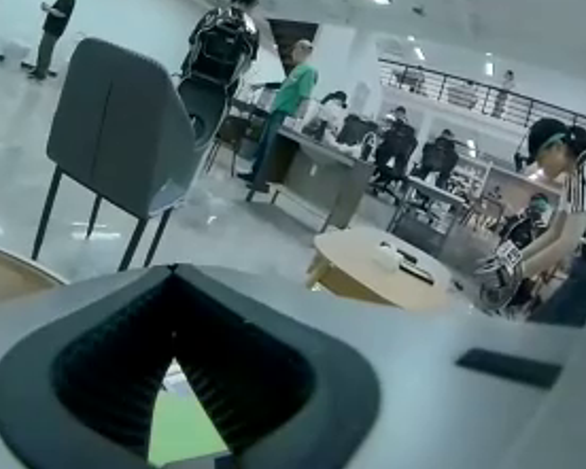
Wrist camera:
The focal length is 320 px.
Q: what depth is point x=400, y=268 at
A: 1.46 m.
Q: what depth is point x=43, y=151 at
A: 1.61 m.
Q: what depth is point x=219, y=223 at
A: 2.16 m.
Q: what depth is point x=185, y=204 at
A: 2.13 m.
Q: what depth is point x=247, y=183 at
A: 3.45 m.
Q: what depth is point x=266, y=264 at
A: 1.98 m.
Q: Depth estimate for point x=355, y=113, please.
A: 4.82 m.
